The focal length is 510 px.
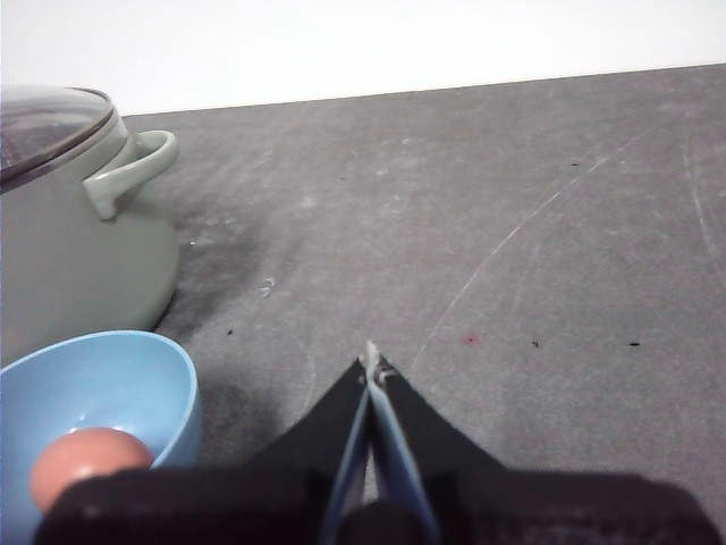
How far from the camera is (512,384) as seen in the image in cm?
27.7

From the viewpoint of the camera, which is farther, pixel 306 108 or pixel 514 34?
pixel 306 108

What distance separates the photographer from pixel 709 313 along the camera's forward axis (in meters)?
0.300

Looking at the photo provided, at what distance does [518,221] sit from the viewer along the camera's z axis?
412 millimetres

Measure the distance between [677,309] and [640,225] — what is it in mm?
99

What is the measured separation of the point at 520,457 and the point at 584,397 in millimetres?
51

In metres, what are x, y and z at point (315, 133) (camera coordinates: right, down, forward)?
(-0.072, -0.176, 0.653)

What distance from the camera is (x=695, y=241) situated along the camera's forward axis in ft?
1.181

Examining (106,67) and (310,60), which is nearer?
(310,60)

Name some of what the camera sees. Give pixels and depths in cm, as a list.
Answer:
- egg (86, 460): 22.4 cm

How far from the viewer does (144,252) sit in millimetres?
316

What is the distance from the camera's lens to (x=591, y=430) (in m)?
0.247

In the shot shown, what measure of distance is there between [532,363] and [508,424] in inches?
1.75

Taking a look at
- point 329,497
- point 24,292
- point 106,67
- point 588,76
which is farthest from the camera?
point 106,67

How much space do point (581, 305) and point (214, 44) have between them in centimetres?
66.3

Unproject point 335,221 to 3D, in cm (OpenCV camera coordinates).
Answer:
(-3.3, -4.4, 45.6)

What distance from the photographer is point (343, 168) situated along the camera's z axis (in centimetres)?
55.2

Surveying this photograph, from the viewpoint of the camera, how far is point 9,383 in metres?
0.252
